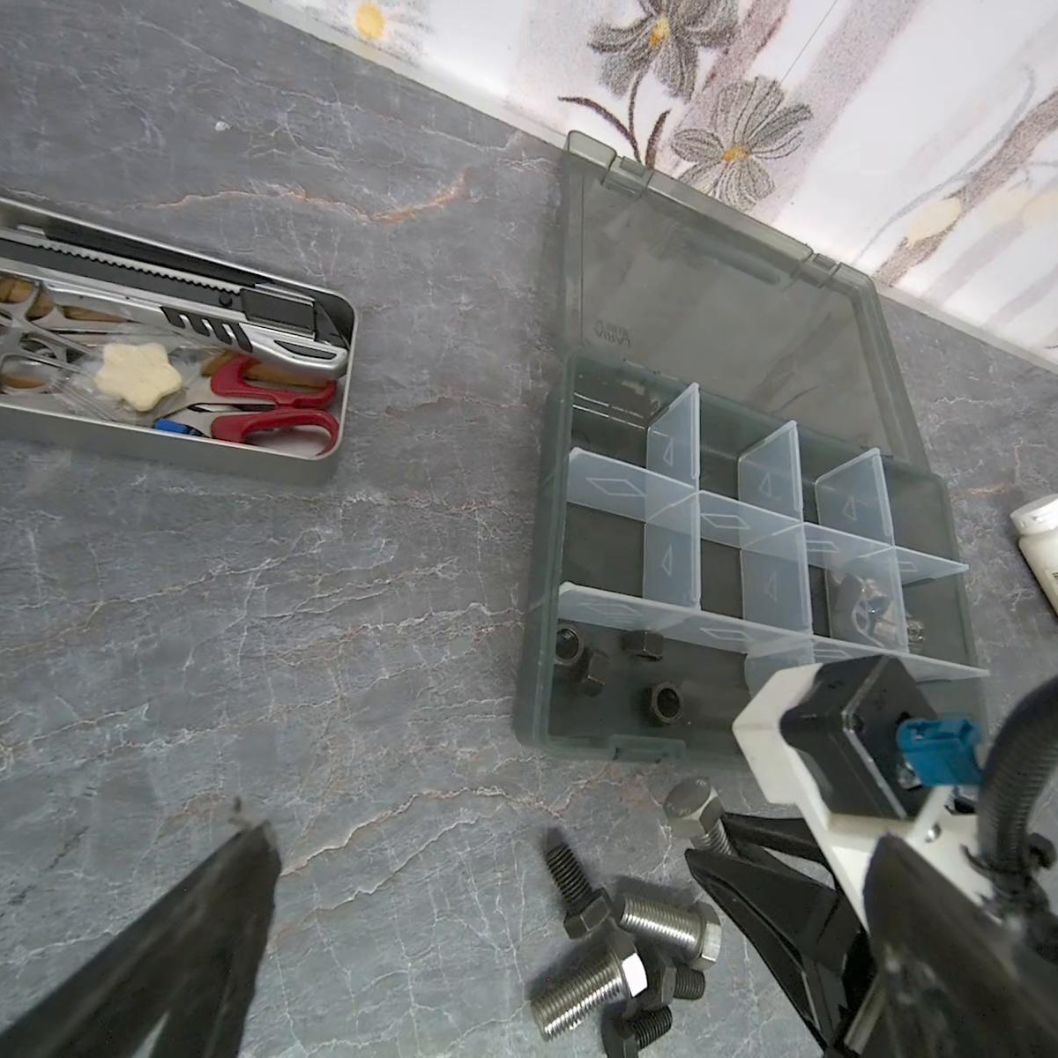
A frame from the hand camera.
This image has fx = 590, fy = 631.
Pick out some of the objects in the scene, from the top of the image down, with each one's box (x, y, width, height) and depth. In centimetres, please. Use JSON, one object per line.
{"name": "cream flower-shaped object", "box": [95, 342, 88, 70], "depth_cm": 25.5}
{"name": "metal scissors", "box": [154, 356, 185, 97], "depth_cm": 27.3}
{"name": "metal nut", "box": [553, 623, 32, 43], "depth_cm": 30.4}
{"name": "metal nut", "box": [621, 630, 44, 32], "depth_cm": 31.0}
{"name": "metal nut", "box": [573, 648, 36, 49], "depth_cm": 28.9}
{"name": "metal nut", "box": [646, 683, 37, 43], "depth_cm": 32.1}
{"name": "metal bolt", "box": [544, 832, 71, 108], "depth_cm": 26.0}
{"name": "metal bolt", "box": [530, 930, 116, 109], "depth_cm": 25.9}
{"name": "metal bolt", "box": [626, 945, 80, 69], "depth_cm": 26.5}

